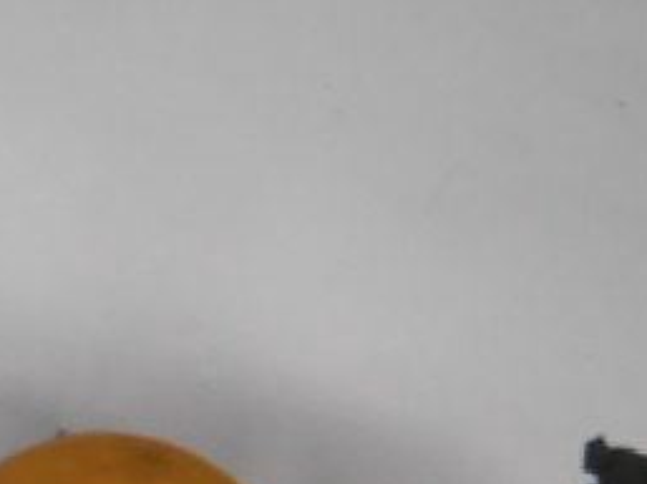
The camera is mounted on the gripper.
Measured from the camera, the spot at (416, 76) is 8.3 in away.
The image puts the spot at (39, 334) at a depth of 7.5 in.
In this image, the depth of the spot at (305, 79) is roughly 8.2 in.
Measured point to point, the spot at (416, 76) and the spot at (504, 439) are 2.4 in apart.
